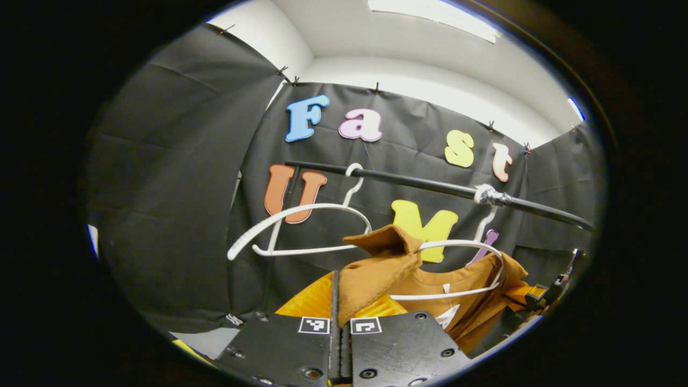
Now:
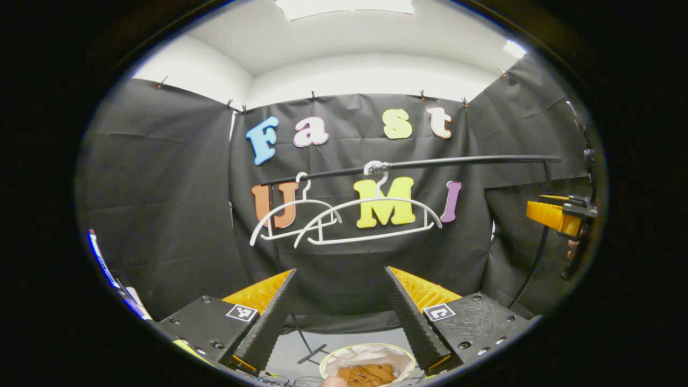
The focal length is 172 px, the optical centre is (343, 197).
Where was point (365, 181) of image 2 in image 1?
[406, 202]
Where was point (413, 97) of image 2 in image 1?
[482, 125]
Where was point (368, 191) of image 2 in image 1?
[407, 215]
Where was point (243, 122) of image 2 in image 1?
[289, 93]
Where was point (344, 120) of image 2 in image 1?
[404, 125]
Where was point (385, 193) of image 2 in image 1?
[423, 223]
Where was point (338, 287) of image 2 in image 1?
hidden
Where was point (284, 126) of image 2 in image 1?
[333, 109]
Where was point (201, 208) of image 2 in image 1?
[202, 170]
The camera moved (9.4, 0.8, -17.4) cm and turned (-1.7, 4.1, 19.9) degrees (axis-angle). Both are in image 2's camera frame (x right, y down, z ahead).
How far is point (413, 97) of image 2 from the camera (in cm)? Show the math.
Same point in image 1: (482, 125)
Lens distortion: too large to triangulate
Estimated depth ≈ 89.1 cm
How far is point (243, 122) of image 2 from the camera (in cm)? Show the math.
Same point in image 1: (289, 93)
Lens distortion: too large to triangulate
Estimated depth ≈ 95.6 cm
